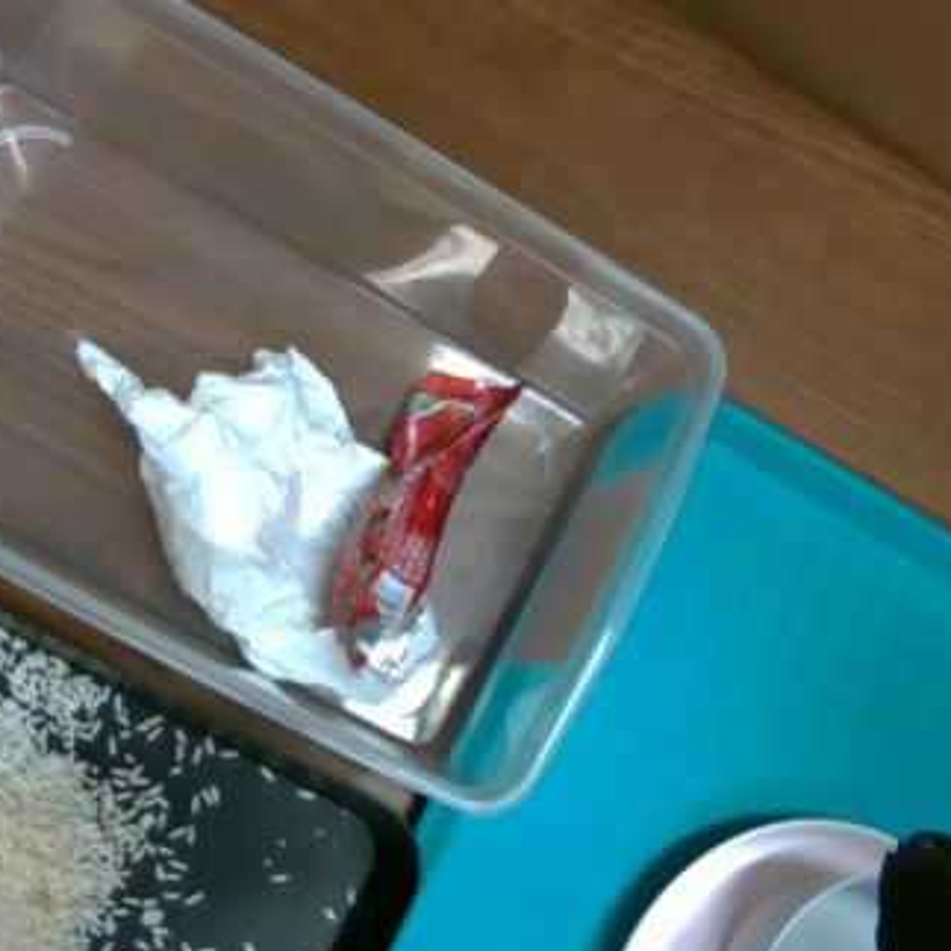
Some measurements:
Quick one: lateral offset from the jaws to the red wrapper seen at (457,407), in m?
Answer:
0.010 meters to the right
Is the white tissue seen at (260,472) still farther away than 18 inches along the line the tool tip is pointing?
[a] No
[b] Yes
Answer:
a
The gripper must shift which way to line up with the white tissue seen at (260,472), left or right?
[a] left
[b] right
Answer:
a
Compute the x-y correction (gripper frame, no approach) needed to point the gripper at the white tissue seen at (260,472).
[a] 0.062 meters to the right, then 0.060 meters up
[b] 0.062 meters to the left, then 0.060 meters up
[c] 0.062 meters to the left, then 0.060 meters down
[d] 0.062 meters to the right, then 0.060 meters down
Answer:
c
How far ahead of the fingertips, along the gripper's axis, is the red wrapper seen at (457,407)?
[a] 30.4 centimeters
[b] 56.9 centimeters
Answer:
a
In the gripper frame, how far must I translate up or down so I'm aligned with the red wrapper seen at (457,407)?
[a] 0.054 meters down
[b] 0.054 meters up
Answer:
a
